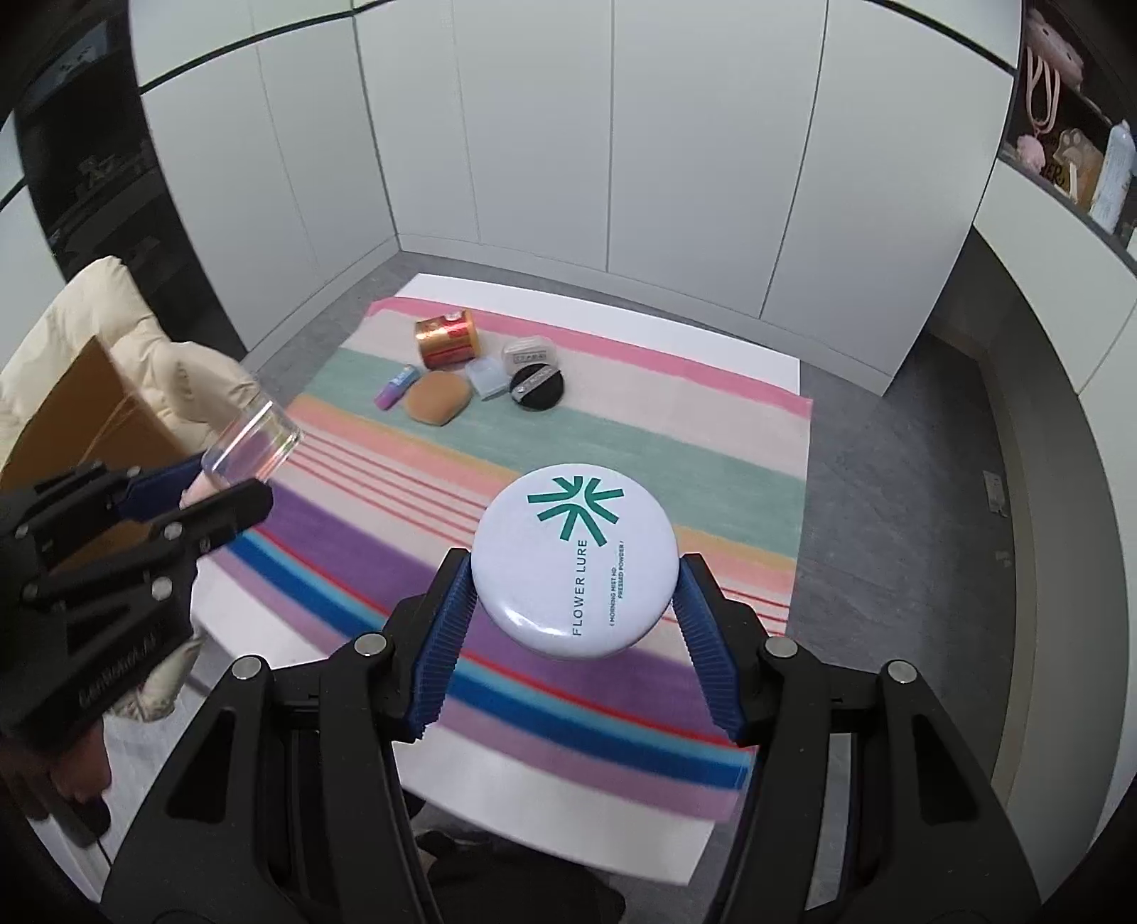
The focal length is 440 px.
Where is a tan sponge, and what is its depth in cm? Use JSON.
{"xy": [435, 399], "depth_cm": 42.0}
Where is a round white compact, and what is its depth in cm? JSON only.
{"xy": [574, 559], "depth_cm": 10.0}
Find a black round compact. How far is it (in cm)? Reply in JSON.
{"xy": [539, 386], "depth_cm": 42.0}
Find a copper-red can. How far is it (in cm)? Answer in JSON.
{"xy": [448, 338], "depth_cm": 42.7}
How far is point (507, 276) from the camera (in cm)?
136.8
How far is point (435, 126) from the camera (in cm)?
103.6
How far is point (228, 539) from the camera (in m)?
0.116
